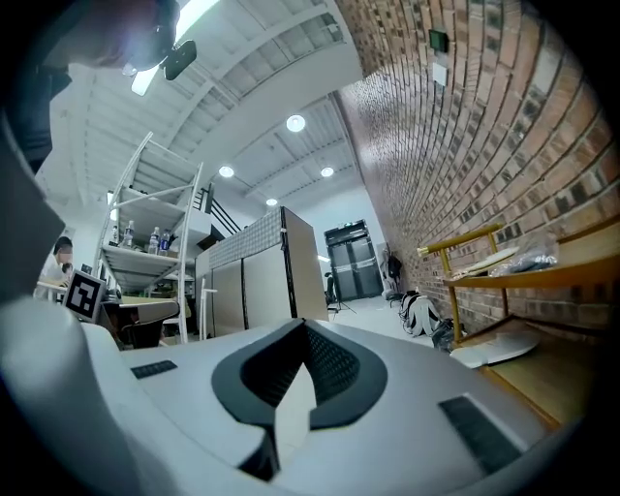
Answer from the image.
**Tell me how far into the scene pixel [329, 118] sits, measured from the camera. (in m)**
3.9m

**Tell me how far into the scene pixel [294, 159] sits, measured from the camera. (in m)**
5.3m

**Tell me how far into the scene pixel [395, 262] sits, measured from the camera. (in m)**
3.0m

